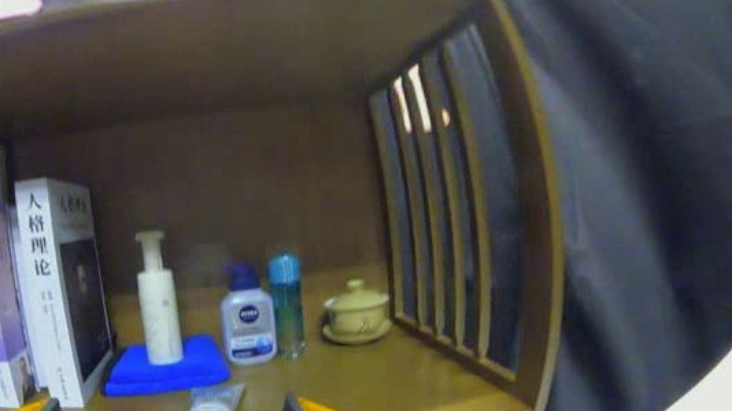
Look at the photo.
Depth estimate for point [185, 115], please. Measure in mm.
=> About 557 millimetres
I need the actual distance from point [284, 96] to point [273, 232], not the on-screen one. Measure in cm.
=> About 20.6 centimetres
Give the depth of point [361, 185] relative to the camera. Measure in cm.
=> About 63.3 centimetres
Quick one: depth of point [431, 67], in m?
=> About 0.480 metres
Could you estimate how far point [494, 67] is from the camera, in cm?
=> About 35.3 centimetres
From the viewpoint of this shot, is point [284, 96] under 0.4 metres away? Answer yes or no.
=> No
